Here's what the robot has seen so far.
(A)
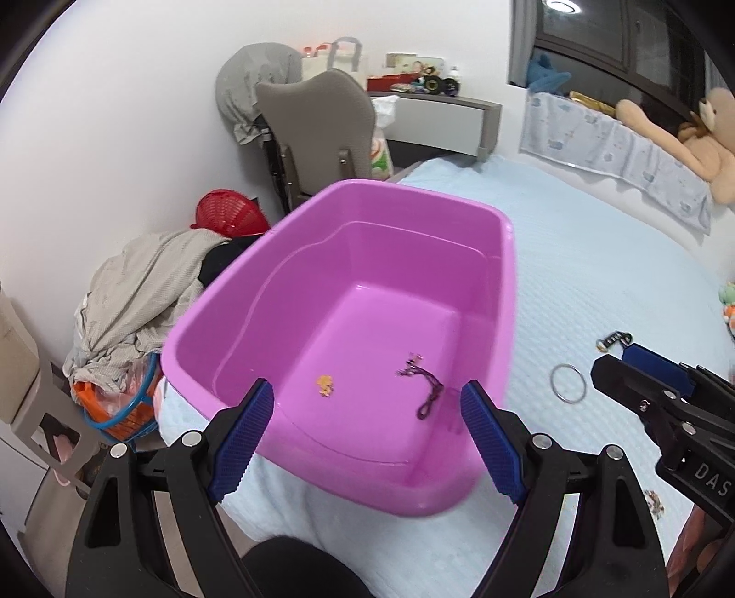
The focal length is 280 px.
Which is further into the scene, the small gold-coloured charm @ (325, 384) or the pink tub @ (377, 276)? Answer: The pink tub
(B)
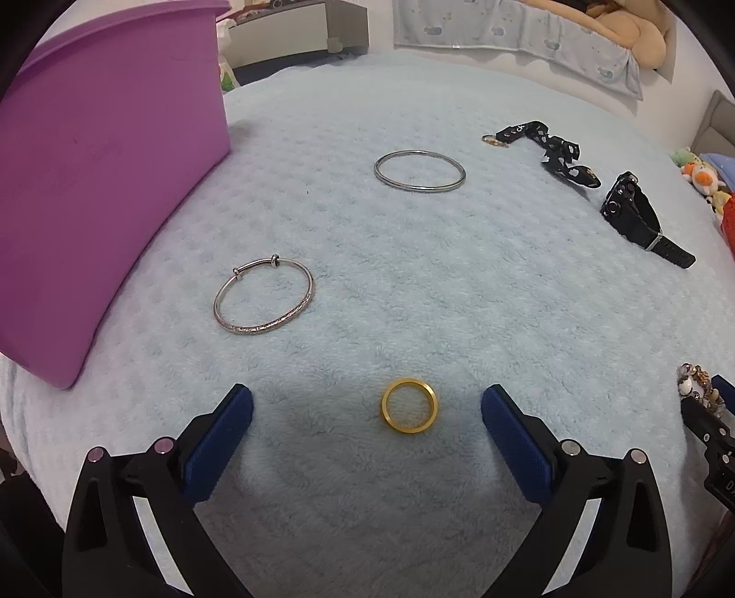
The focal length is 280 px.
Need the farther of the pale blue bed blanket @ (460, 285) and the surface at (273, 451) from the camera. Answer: The pale blue bed blanket @ (460, 285)
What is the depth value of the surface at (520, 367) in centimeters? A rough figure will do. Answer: 11 centimeters
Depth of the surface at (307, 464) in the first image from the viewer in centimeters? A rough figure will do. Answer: 13 centimeters
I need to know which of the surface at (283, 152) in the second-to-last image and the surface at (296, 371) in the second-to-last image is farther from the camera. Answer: The surface at (283, 152) in the second-to-last image
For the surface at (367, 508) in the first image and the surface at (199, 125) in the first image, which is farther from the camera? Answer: The surface at (199, 125) in the first image
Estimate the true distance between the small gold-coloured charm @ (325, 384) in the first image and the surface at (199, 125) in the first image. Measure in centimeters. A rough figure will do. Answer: 117 centimeters
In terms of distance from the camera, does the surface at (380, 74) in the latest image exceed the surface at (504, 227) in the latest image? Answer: Yes
